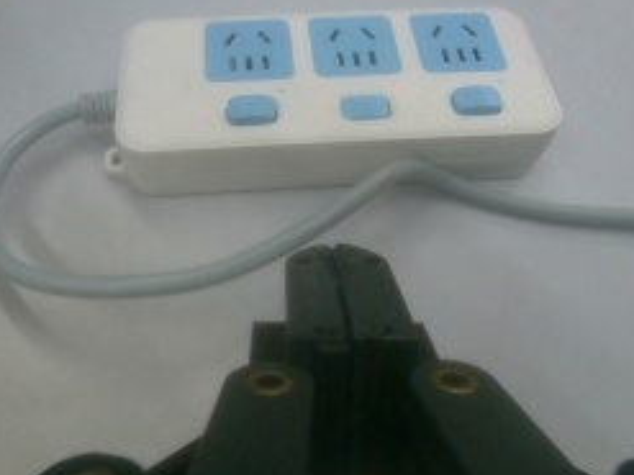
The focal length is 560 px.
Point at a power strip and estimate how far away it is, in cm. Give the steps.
Position in the image: (288, 101)
Opposite edges: (119, 108), (553, 93)
Size in pixels = √((553 - 119)² + (108 - 93)²) = 434 px
Real size ≈ 16.4 cm
Distance from the camera = focal length · real size / size in pixels = 560 · 16.4 / 434 = 21.2 cm
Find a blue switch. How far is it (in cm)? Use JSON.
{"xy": [250, 109], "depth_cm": 20.4}
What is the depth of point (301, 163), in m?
0.209
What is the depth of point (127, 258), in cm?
20.8
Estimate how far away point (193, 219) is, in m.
0.217
